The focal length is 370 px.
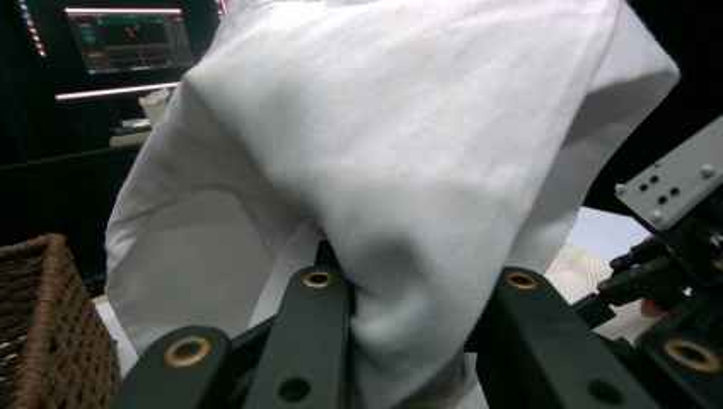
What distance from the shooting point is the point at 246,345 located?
0.231 feet

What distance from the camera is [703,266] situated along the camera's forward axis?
21.1 cm

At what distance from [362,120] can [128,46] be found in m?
1.454

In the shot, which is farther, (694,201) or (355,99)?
(694,201)

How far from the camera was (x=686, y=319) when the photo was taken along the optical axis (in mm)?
218

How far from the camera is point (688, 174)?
0.657 feet

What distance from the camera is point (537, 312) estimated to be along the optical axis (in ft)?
0.218

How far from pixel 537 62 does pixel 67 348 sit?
0.267m

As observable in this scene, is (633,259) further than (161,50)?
No

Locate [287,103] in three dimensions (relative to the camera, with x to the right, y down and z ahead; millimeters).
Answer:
(-16, -22, 78)

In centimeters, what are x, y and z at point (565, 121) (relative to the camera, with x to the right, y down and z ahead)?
(3.8, -1.6, 6.9)

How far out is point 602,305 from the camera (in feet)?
0.899

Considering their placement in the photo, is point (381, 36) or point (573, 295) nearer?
point (381, 36)

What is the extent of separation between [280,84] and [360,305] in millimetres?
50

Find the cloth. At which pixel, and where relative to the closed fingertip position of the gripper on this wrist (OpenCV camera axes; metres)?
(410,171), offset (-0.001, -0.014, -0.045)

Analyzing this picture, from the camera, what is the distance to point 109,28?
1.167 metres

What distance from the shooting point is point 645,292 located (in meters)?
0.253
